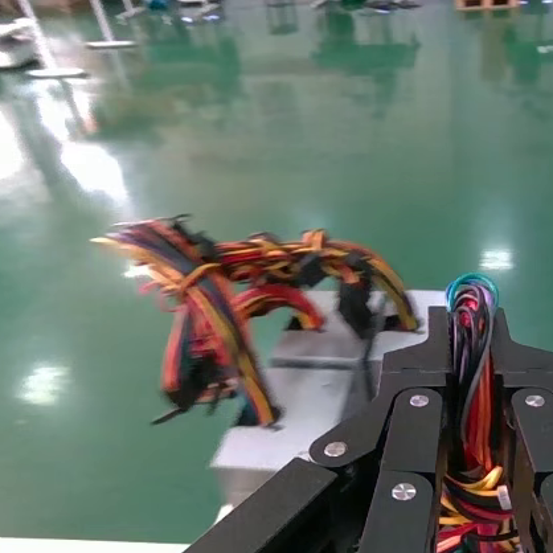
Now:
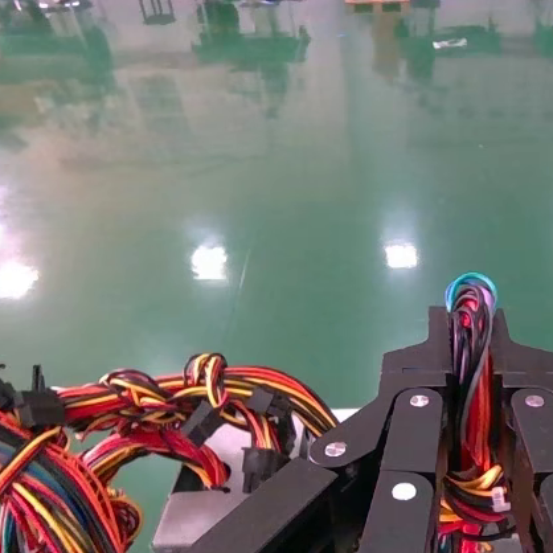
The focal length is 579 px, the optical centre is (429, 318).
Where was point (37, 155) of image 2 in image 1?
[172, 151]
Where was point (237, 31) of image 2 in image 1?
[353, 38]
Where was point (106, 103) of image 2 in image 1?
[233, 106]
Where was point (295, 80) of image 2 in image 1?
[404, 84]
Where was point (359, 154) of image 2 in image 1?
[459, 154]
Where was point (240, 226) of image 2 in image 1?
[344, 217]
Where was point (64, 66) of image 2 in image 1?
[201, 73]
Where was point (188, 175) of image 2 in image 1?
[301, 170]
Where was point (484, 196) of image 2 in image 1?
out of view
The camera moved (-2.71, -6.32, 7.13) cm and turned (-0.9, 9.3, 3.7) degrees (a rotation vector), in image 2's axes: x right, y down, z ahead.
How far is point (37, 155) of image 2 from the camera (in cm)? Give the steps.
In image 1: (172, 151)
Lens distortion: small
Without the rotation = (172, 151) rotated by (0.9, -9.3, -3.7) degrees = (36, 147)
Parallax in y = 147 - 155 = -8 px, too small to triangulate
Depth by eye ≈ 258.5 cm
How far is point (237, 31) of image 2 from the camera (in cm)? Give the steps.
In image 1: (353, 38)
Lens distortion: small
Without the rotation = (353, 38) rotated by (0.9, -9.3, -3.7) degrees = (234, 25)
Parallax in y = 25 - 31 = -6 px, too small to triangulate
Depth by eye ≈ 398.6 cm
